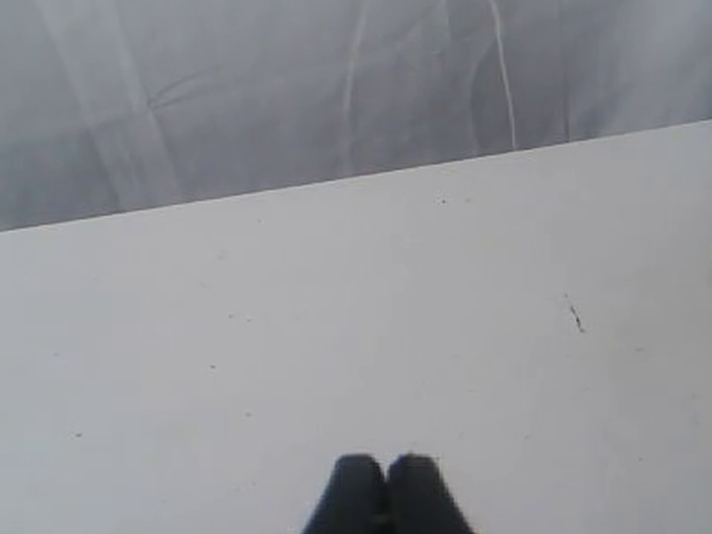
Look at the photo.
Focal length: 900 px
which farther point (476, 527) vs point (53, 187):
Point (53, 187)
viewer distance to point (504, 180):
25.9 in
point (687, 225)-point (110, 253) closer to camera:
Point (687, 225)
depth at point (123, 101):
29.6 in
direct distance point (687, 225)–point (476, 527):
11.0 in
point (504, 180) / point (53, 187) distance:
15.5 in
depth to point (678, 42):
28.0 in
